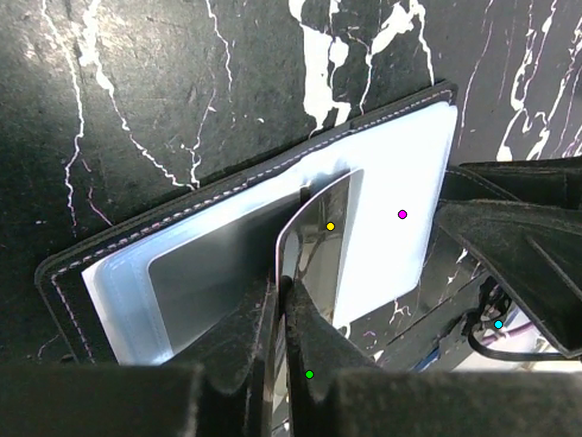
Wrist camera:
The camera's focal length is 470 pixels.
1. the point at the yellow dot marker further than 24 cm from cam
Nope
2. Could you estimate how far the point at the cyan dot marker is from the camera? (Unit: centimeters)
43.6
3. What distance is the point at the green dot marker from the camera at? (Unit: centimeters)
7.3
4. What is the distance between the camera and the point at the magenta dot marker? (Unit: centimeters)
19.4
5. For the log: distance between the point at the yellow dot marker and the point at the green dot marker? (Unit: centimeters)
9.5
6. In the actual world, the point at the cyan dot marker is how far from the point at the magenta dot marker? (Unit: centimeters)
30.2
